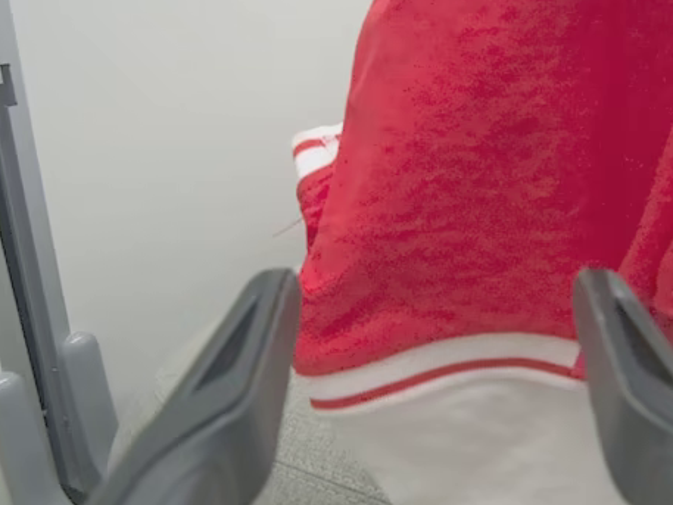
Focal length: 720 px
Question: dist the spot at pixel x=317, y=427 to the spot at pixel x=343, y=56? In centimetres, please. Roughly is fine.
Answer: 72

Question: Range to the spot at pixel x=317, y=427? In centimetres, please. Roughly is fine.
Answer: 42

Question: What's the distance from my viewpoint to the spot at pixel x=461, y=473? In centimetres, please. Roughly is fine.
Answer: 25

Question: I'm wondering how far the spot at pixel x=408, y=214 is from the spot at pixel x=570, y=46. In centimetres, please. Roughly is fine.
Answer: 6

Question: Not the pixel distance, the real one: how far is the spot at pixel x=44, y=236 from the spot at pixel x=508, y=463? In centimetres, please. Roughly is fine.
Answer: 57

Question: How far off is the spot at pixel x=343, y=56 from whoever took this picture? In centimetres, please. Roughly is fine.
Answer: 103

